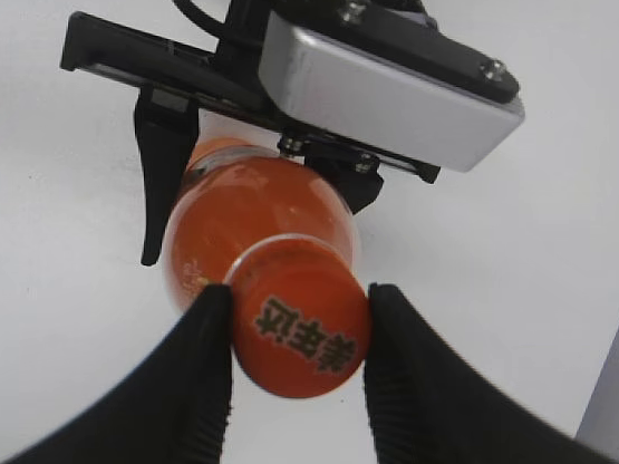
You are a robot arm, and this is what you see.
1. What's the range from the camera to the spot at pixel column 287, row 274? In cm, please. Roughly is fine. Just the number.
11
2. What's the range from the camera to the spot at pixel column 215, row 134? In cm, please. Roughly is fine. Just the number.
31
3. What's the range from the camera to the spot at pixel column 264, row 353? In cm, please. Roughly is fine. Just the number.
11
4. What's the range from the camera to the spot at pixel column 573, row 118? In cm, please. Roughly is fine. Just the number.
39
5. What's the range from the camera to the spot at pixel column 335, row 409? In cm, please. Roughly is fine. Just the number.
38
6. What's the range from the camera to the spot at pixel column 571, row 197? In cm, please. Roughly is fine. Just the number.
40
